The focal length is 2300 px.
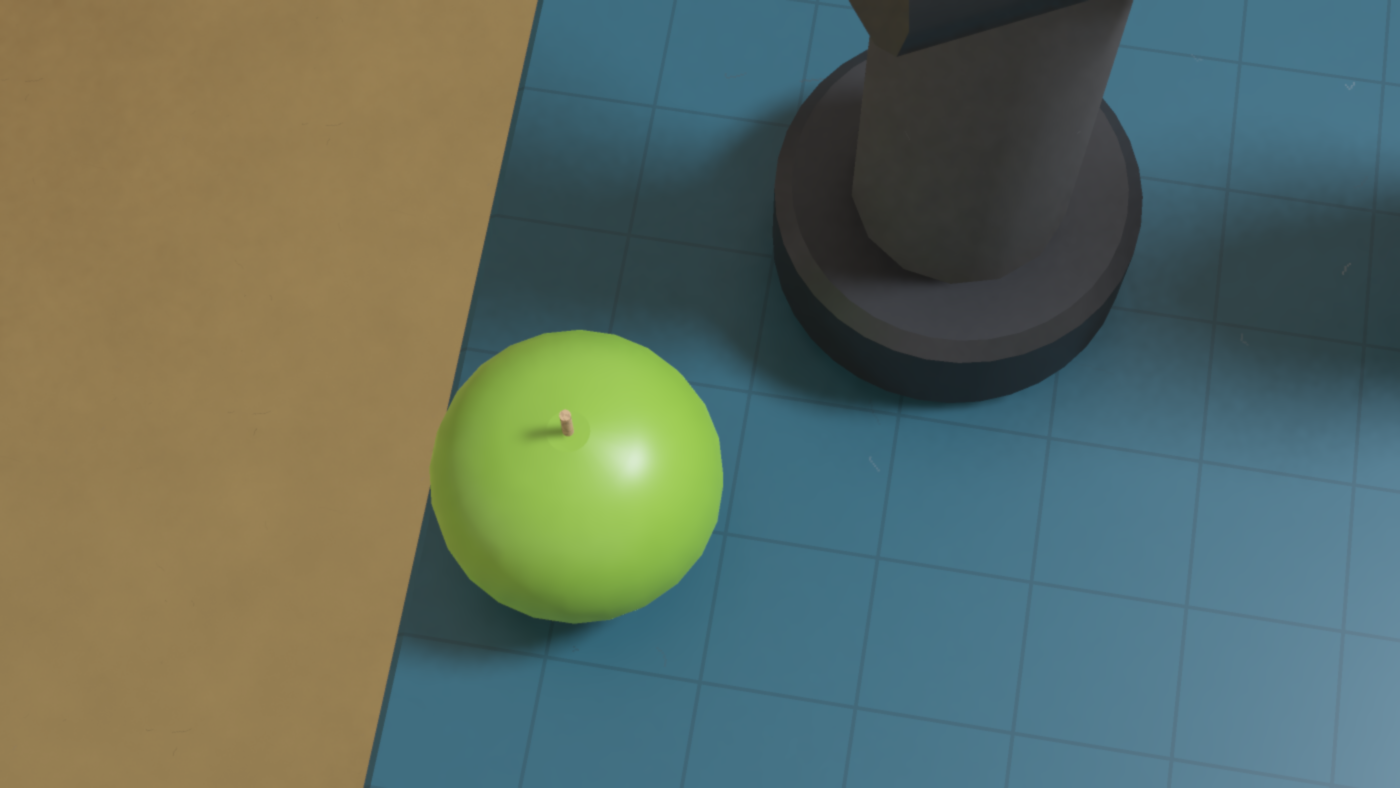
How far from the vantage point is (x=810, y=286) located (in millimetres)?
548

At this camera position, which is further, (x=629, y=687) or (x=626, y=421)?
(x=629, y=687)

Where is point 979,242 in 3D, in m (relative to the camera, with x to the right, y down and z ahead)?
(0.063, -0.034, 0.523)

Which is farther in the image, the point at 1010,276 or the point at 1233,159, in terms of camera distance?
the point at 1233,159

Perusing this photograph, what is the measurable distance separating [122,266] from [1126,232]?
95.7cm

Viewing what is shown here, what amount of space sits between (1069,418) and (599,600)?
0.435 ft

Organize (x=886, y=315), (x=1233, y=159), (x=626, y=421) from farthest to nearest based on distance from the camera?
(x=1233, y=159) → (x=886, y=315) → (x=626, y=421)

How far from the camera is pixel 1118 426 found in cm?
56.8

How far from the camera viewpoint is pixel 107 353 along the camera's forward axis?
1373 millimetres

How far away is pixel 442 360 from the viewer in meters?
1.369

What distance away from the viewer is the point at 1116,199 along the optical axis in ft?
1.809

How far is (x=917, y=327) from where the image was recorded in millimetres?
540

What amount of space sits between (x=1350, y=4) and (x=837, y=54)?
0.137m

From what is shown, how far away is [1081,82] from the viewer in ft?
1.518

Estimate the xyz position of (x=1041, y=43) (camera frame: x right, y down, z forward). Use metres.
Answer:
(0.065, -0.067, 0.438)

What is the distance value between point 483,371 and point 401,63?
95.0 centimetres

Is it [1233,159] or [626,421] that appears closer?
[626,421]

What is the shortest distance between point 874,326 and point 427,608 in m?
0.127

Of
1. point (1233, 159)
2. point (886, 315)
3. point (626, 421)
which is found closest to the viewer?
point (626, 421)

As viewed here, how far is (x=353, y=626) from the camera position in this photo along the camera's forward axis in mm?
1312

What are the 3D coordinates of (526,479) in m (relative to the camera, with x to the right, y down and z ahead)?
(-0.038, 0.019, 0.501)

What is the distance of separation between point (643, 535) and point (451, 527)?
44 mm

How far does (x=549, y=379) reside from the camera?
51.0 centimetres
